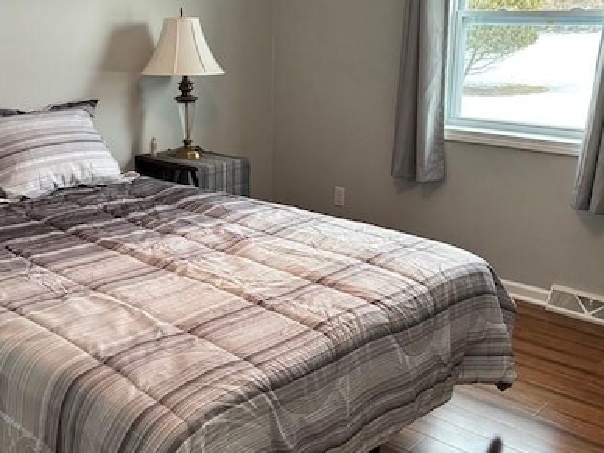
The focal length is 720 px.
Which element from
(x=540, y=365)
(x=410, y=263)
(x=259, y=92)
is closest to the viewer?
(x=410, y=263)

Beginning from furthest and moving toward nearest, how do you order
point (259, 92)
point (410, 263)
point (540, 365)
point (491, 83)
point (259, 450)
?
point (259, 92) > point (491, 83) > point (540, 365) > point (410, 263) > point (259, 450)

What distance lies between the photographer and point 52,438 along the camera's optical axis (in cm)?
156

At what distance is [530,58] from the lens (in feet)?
12.1

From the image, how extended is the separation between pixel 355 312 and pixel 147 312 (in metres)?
0.55

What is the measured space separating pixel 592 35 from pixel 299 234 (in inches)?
74.4

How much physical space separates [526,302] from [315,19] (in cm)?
202

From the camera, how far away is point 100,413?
4.84ft

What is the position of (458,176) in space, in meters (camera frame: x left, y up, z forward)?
(-0.84, 0.27, 3.95)

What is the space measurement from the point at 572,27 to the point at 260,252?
2115 millimetres

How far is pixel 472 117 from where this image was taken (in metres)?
3.93

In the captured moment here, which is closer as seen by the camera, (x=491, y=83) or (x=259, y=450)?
(x=259, y=450)

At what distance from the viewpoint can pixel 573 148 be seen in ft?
11.6

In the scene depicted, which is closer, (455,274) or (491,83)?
(455,274)

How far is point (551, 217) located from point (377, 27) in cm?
141

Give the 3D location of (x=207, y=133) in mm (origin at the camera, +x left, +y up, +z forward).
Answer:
(567, 561, 4261)

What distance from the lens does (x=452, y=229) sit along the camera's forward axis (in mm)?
4034

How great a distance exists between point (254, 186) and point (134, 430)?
3.32m

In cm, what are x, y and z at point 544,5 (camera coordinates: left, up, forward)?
(-119, 109, 359)

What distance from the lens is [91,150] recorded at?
3240mm

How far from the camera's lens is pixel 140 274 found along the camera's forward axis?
84.1 inches

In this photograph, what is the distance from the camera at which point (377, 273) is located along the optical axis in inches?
87.9

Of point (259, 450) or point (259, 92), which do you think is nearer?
point (259, 450)
